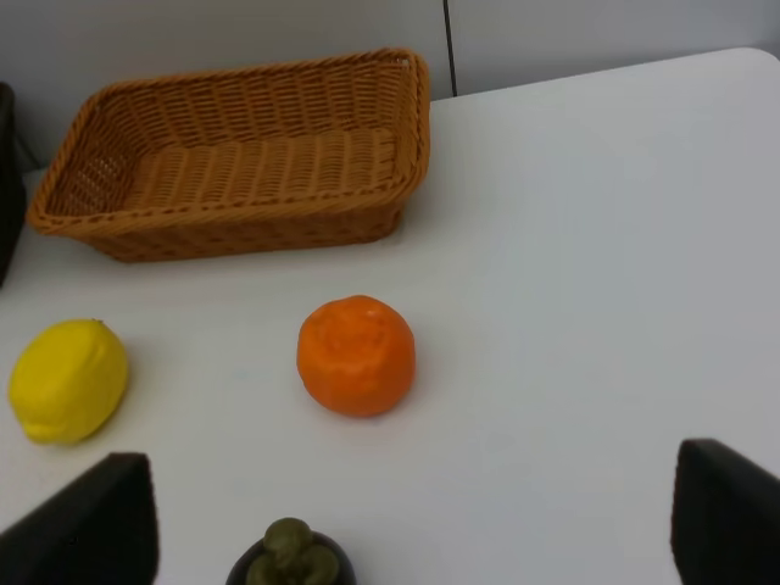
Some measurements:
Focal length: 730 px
Quick check: width of the orange at x=356, y=344?
[a] 5.0 inches [b] 2.7 inches
-> [b] 2.7 inches
Please report the distance between the lens and the tan basket at x=288, y=155.
[a] 50.6 inches [b] 12.8 inches [c] 25.4 inches [d] 6.4 inches
-> [c] 25.4 inches
Measure the tan basket at x=288, y=155 for me, longest side.
[a] 11.4 inches [b] 3.4 inches [c] 6.3 inches
-> [a] 11.4 inches
Calculate the distance from the tan basket at x=288, y=155 to the orange at x=356, y=344.
[a] 18.2 inches [b] 30.0 inches [c] 49.4 inches [d] 11.0 inches
-> [d] 11.0 inches
